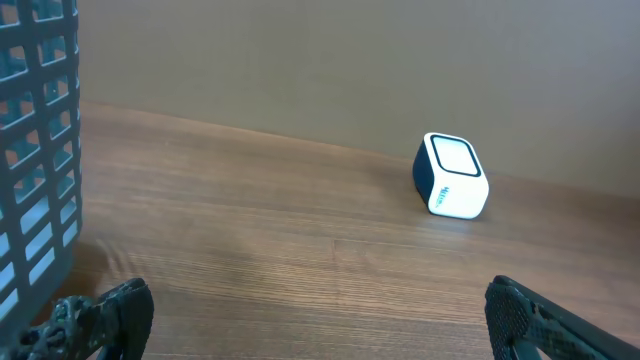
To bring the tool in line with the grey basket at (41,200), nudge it left.
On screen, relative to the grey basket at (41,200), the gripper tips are lower.
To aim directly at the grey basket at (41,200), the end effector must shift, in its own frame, down.
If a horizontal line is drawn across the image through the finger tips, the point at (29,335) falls below it.
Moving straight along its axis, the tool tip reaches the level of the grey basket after 10.5 centimetres.
